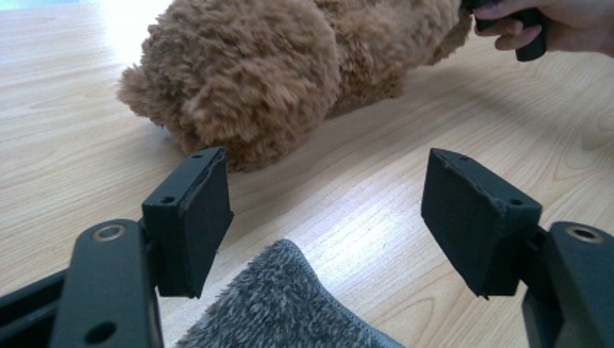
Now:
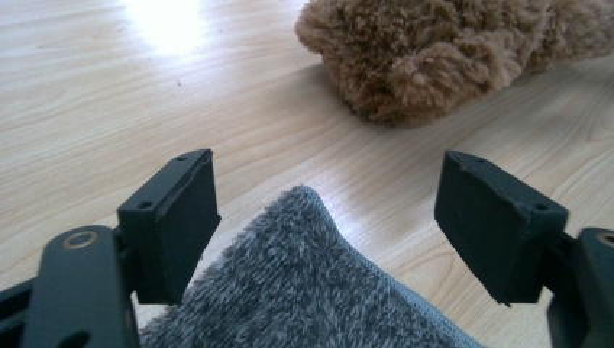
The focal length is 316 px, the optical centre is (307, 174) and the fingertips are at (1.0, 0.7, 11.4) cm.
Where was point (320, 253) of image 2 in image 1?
[302, 306]
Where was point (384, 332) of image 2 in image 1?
out of view
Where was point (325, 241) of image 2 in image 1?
[306, 293]
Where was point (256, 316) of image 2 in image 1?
out of view
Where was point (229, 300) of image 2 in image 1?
out of view
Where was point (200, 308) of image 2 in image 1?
out of view
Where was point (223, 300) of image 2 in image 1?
out of view
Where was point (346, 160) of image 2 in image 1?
[328, 208]
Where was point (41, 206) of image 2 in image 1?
[26, 268]
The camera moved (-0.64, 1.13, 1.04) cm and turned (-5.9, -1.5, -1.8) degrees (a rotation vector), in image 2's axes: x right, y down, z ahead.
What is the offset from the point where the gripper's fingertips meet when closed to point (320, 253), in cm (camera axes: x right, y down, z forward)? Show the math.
Match in image 1: (302, 306)
Lens distortion: small
With the camera's turn undone = (302, 306) rotated by (5.9, 1.5, 1.8) degrees = (307, 269)
Parallax in y = 269 − 253 = 16 px
Pixels from centre = 269 − 174 = 95 px
Depth = (focal length × move down − pixels from centre × move ahead) / parallax = (316 × 1.13 − 95 × 1.04) / 16 = (357.08 − 98.8) / 16 = 258.28 / 16 = 16.1 cm
Right of the camera = (x − centre x) × depth / focal length = (320 − 307) × 16.1 / 316 = 0.7 cm
Down from the camera = (y − centre y) × depth / focal length = (253 − 174) × 16.1 / 316 = 4.0 cm
From the fingertips = (right, down, depth) − fingertips = (0.7, 4.0, 16.1) − (1.0, 0.7, 11.4) = (-0.3, 3.3, 4.7) cm
If I closed now, would that point be between the fingertips? no
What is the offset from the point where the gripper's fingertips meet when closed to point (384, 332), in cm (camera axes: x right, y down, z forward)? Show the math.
Match in image 1: out of view, so can't triangulate
Depth by eye ≈ 14.9 cm
Right of the camera = (x − centre x) × depth / focal length = (384 − 307) × 14.9 / 316 = 3.6 cm
Down from the camera = (y − centre y) × depth / focal length = (332 − 174) × 14.9 / 316 = 7.5 cm
From the fingertips = (right, down, depth) − fingertips = (3.6, 7.5, 14.9) − (1.0, 0.7, 11.4) = (2.6, 6.8, 3.5) cm
If I closed now, would that point be between the fingertips? no
